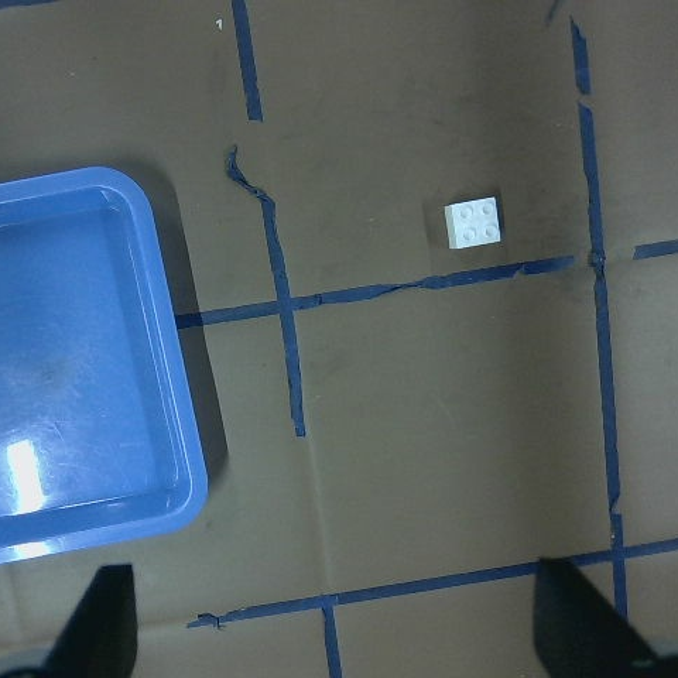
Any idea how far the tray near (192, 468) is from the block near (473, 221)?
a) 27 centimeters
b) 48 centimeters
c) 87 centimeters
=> a
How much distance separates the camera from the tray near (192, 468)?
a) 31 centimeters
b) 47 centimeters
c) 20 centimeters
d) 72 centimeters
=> b
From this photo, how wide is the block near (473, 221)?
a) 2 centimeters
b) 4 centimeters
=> b
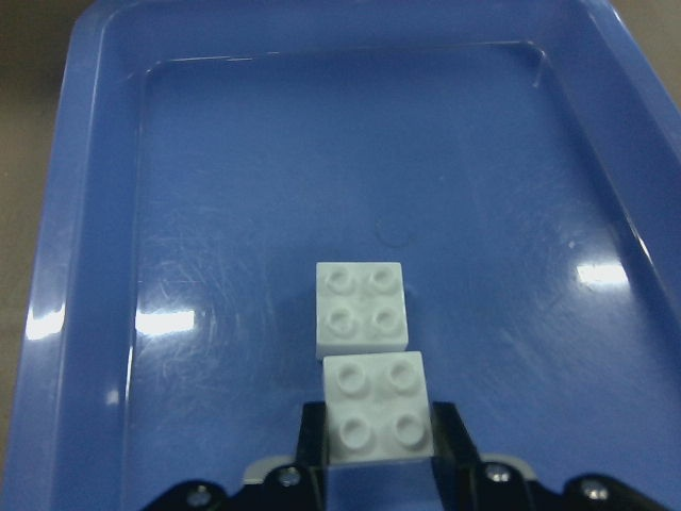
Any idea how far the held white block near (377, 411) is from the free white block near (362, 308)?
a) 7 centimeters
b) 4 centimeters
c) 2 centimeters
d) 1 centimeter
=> b
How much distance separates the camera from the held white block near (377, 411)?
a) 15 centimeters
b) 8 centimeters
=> a
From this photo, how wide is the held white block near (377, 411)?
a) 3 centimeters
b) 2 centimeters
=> a
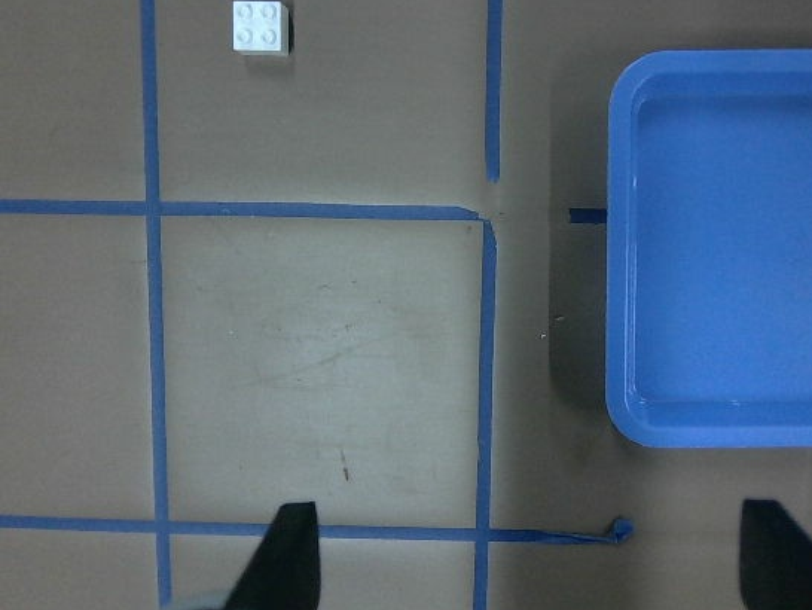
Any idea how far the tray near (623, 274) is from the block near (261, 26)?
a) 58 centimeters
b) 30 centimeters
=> b
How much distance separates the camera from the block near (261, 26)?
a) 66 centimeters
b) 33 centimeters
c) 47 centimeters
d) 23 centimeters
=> c
